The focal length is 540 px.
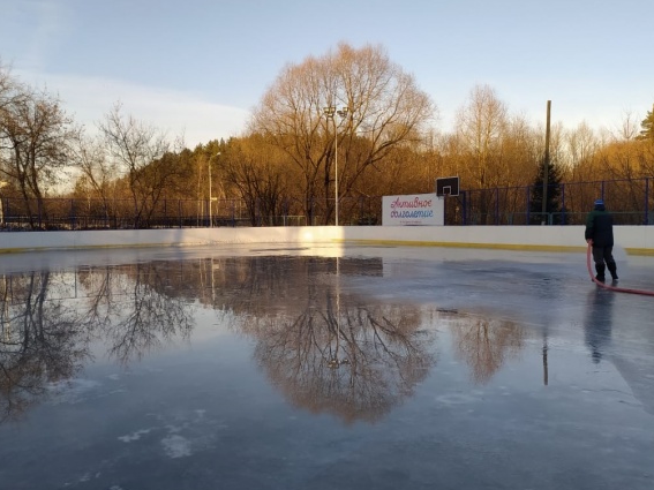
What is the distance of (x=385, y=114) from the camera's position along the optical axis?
4407 centimetres

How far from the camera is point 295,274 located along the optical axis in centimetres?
1550

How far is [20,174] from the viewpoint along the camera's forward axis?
3559 centimetres

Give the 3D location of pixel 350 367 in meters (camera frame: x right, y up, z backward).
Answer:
(0.25, -1.32, -5.89)

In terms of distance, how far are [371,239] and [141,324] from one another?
26.9 meters

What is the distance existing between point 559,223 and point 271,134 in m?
25.4

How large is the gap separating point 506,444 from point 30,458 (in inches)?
131

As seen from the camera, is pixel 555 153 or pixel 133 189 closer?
pixel 133 189

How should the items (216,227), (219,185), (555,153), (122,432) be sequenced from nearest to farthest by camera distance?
(122,432) < (216,227) < (555,153) < (219,185)

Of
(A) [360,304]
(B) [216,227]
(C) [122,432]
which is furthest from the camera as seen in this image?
(B) [216,227]

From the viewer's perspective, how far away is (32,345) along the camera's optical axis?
6.95 meters

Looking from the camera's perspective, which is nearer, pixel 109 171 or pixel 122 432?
pixel 122 432

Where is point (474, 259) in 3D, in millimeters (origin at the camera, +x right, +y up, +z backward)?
(5555, -558, -20726)

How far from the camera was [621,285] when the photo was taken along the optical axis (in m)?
12.7

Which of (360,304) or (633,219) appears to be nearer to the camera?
(360,304)

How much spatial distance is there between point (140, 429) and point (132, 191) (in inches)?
1463

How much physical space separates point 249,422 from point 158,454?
2.69 ft

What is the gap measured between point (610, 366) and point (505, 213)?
24.0 m

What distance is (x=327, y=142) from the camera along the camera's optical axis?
4514 centimetres

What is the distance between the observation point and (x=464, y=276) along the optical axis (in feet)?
49.0

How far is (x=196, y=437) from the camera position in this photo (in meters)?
4.00

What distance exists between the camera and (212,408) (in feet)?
15.2

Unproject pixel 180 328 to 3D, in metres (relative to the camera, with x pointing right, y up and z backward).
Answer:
(-2.21, -1.25, -8.06)
